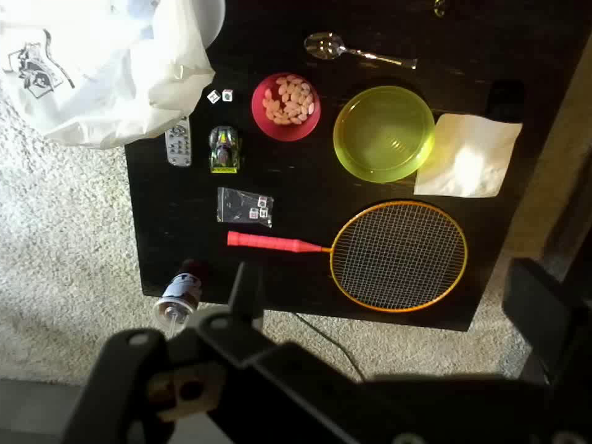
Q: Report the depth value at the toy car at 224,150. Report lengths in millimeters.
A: about 852 millimeters
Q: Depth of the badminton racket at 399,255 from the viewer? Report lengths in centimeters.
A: about 100.0 centimeters
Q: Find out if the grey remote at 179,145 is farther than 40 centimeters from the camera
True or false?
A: true
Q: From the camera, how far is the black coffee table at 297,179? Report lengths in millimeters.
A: about 911 millimeters
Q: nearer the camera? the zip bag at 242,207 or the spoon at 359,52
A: the spoon
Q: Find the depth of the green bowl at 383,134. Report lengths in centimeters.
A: about 84.9 centimeters
